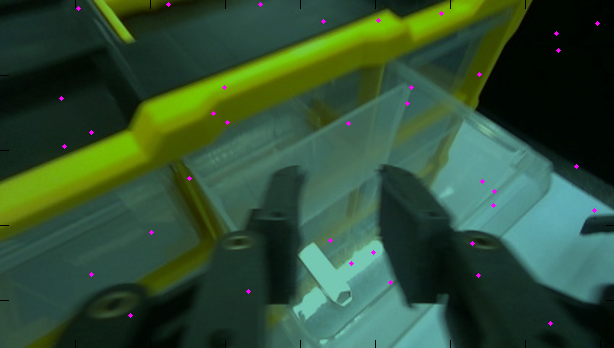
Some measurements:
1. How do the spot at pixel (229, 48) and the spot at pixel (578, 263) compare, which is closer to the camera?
spot at pixel (229, 48)
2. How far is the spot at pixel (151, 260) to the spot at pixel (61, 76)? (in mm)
97
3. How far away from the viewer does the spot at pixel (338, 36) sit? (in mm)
145
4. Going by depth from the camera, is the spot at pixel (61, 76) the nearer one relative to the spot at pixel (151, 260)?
Yes
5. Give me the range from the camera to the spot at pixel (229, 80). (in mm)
124
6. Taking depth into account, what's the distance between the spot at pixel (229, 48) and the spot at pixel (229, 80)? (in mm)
24
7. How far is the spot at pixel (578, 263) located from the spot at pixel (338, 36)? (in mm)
461
